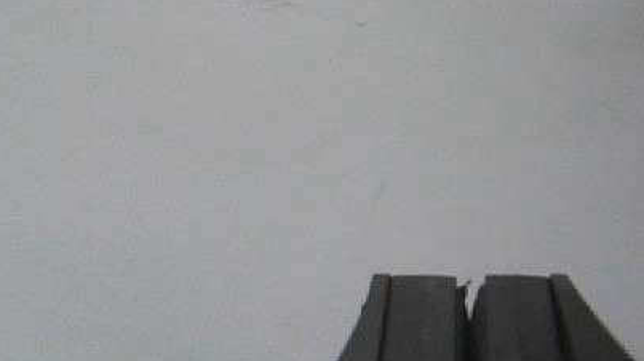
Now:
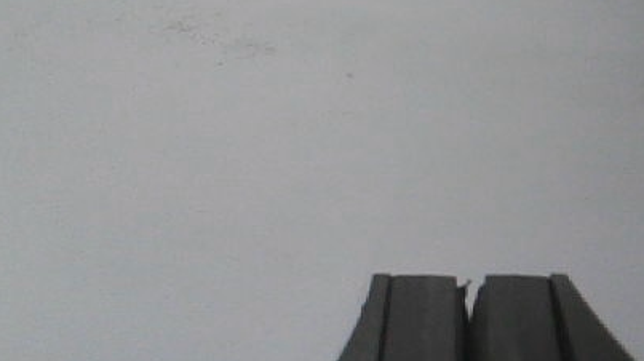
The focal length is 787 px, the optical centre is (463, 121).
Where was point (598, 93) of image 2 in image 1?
[583, 40]
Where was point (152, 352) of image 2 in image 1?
[207, 231]
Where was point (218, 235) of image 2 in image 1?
[254, 148]
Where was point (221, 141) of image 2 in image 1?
[250, 76]
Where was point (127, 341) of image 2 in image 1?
[185, 223]
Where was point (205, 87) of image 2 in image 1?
[232, 33]
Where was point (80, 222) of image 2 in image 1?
[135, 137]
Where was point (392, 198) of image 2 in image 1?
[402, 121]
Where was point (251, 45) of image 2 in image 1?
[270, 0]
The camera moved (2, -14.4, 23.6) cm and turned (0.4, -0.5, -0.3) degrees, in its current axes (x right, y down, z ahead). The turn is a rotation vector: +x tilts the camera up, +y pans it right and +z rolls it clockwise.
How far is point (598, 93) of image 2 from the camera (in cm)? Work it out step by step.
In image 1: (583, 40)
Lens distortion: small
Corrected for the turn = (583, 40) rotated by (-0.4, 0.5, 0.3) degrees = (590, 46)
Shift in y = 46 - 93 = -47 px
Pixels from centre = 46 - 121 = -75 px
Depth = (focal length * move down - pixels from centre * move ahead) / shift = (787 * (-14.4) - (-75) * 23.6) / (-47) = (-11332.8 - (-1770)) / (-47) = -9562.8 / (-47) = 203.5 cm
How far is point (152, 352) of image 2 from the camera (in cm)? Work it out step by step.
In image 1: (207, 231)
Lens distortion: small
Corrected for the turn = (207, 231) rotated by (-0.4, 0.5, 0.3) degrees = (214, 235)
Shift in y = 235 - 352 = -117 px
Pixels from centre = 235 - 121 = 114 px
Depth = (focal length * move down - pixels from centre * move ahead) / shift = (787 * (-14.4) - 114 * 23.6) / (-117) = (-11332.8 - 2690.4) / (-117) = -14023.2 / (-117) = 119.9 cm
